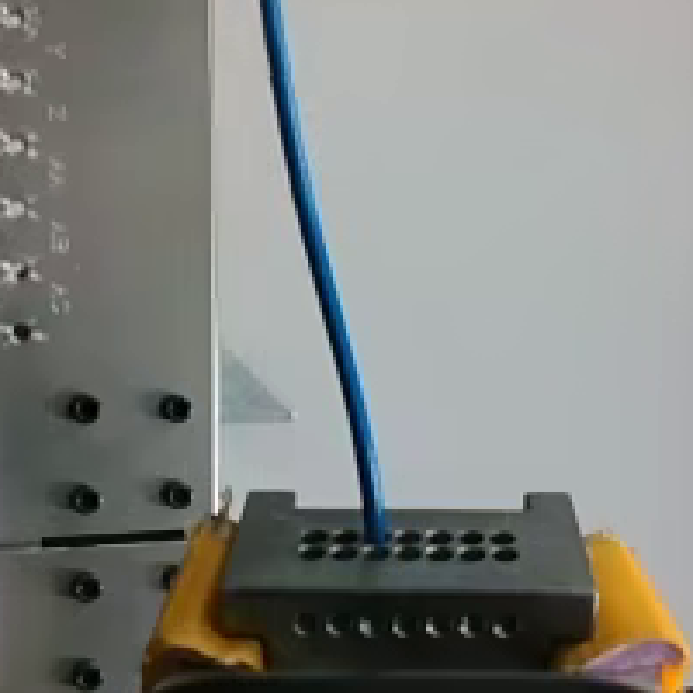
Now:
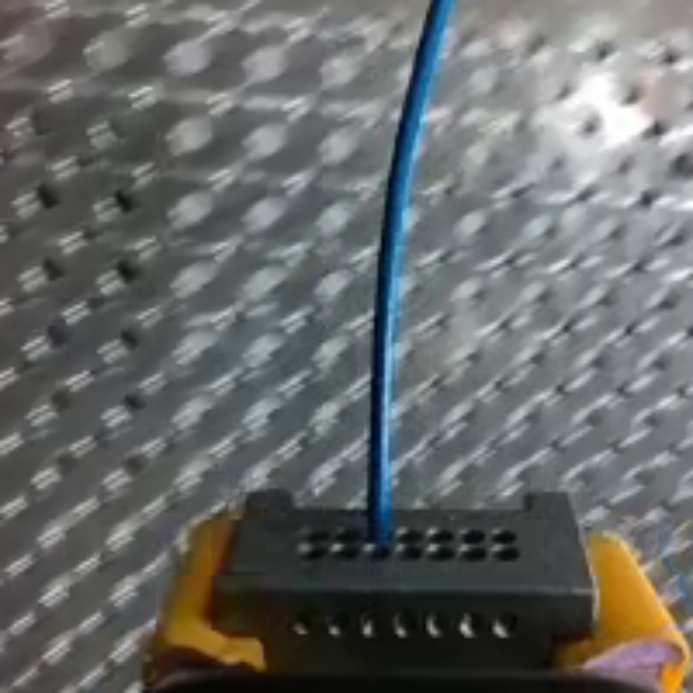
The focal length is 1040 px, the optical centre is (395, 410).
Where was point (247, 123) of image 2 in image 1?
out of view
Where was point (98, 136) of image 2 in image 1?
out of view
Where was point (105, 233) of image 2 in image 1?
out of view
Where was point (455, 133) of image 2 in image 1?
out of view
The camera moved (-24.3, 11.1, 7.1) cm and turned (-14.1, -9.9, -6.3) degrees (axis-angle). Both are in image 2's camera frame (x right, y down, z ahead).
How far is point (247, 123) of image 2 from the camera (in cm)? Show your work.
Same point in image 1: out of view, so can't triangulate
Depth ~ 28.1 cm
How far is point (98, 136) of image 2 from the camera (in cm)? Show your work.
Same point in image 1: out of view, so can't triangulate
Depth ~ 27.6 cm
